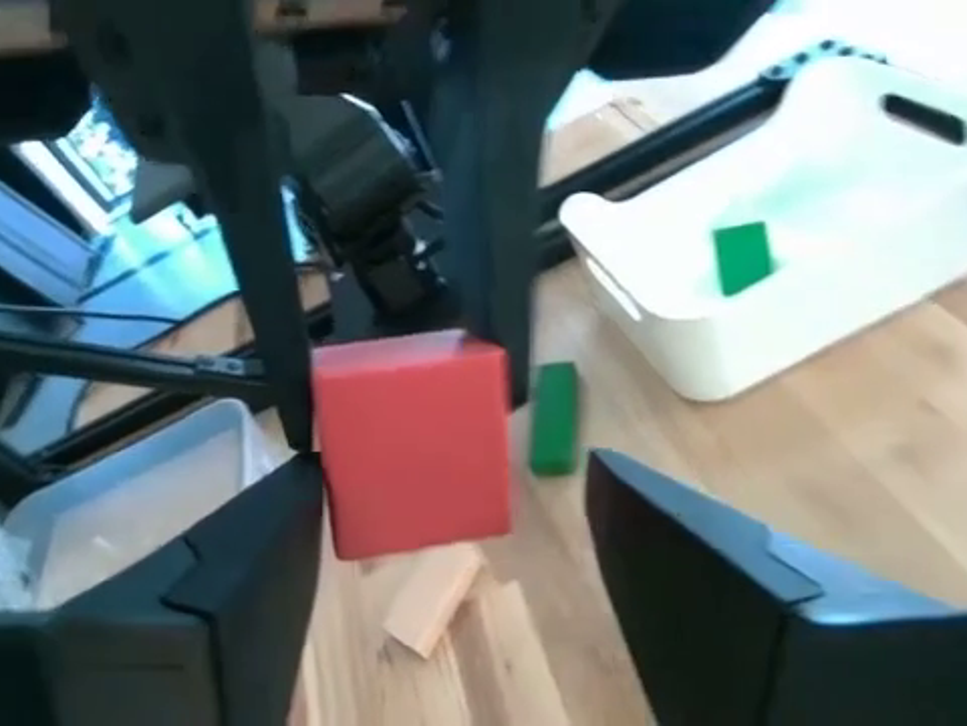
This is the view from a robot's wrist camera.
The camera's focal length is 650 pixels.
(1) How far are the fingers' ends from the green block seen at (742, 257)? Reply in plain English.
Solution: The gap between the jaw tips and the green block seen at (742, 257) is about 35.9 cm.
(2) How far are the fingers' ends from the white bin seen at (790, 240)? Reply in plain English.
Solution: The gap between the jaw tips and the white bin seen at (790, 240) is about 40.2 cm.
